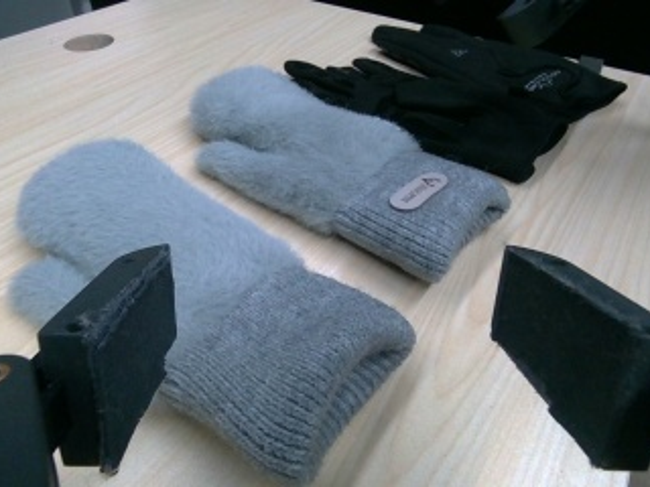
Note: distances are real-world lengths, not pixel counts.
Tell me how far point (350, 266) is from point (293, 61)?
0.228m

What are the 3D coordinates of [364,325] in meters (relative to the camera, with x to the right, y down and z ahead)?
(0.014, 0.030, 0.163)

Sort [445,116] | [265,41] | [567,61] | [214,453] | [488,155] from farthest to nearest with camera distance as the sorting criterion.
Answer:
1. [265,41]
2. [567,61]
3. [445,116]
4. [488,155]
5. [214,453]

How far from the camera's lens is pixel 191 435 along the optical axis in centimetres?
16.6

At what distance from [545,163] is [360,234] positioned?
163mm

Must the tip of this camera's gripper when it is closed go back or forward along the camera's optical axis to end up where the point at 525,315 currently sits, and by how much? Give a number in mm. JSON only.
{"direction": "back", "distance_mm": 23}

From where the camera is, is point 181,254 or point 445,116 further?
point 445,116

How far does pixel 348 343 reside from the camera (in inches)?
6.07

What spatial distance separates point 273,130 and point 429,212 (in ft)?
0.367

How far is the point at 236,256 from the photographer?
0.199m

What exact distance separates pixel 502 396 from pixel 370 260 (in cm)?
8.8

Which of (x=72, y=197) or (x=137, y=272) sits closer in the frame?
(x=137, y=272)

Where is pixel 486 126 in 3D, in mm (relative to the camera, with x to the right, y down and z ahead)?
(112, -82, 314)

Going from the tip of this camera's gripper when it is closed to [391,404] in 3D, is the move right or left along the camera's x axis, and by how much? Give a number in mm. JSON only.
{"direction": "right", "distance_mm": 24}

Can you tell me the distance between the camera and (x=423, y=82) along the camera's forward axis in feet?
1.180

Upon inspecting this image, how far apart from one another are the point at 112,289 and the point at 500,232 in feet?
0.744

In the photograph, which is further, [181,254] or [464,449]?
[181,254]

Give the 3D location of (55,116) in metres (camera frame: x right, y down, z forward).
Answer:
(-0.210, -0.099, 0.329)

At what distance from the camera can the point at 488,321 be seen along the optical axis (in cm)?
21.1

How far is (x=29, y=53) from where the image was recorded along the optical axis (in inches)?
16.18

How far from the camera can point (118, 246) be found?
0.201 metres

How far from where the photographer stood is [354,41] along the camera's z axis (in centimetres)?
45.3

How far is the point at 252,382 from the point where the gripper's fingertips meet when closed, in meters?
0.056

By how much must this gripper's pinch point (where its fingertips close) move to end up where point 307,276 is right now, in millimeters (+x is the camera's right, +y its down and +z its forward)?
(-10, 7, 80)

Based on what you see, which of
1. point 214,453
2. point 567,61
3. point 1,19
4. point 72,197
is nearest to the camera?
point 214,453

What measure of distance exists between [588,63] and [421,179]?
298mm

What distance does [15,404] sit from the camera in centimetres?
5.4
